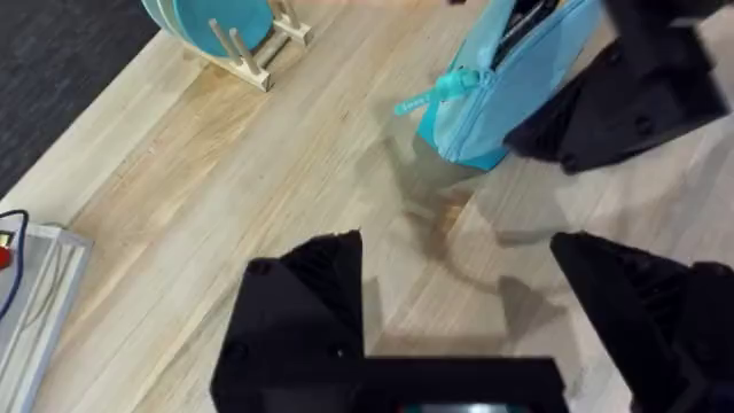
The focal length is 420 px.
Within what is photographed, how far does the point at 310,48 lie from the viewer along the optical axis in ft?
1.470

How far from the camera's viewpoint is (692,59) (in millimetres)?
154

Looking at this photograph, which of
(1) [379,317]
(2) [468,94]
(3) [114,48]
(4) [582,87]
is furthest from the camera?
(3) [114,48]

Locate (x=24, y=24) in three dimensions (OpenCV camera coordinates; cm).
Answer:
(-147.2, -80.8, 181.3)

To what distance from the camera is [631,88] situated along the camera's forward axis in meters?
0.162

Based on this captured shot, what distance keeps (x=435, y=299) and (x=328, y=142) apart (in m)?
0.179

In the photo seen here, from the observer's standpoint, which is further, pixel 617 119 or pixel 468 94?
pixel 468 94

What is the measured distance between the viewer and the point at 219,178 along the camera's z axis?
41.0cm

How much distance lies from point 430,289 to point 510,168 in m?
0.130

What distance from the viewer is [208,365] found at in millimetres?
350

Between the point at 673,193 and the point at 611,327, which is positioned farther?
the point at 673,193

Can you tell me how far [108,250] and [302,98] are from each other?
0.239 metres

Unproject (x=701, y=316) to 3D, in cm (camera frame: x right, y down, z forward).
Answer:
(11.0, 3.4, 13.6)

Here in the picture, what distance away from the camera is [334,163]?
39.7cm

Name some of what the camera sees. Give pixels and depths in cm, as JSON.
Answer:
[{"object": "wooden stand", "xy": [252, 70], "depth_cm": 41.7}]

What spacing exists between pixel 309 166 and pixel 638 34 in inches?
11.60

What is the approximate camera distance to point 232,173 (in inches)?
16.13

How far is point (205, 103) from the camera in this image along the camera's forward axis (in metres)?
0.443
